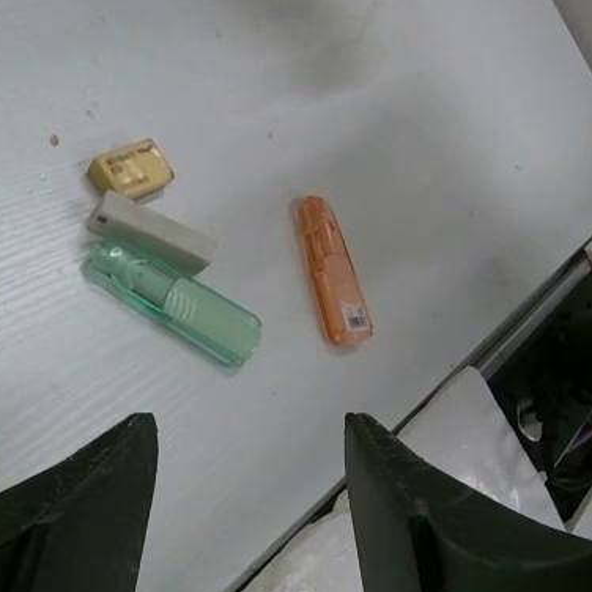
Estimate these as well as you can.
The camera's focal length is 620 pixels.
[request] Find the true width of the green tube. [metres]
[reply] 0.023 m
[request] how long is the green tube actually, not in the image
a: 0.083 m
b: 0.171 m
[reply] a
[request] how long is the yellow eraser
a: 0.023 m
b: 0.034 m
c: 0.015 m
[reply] b
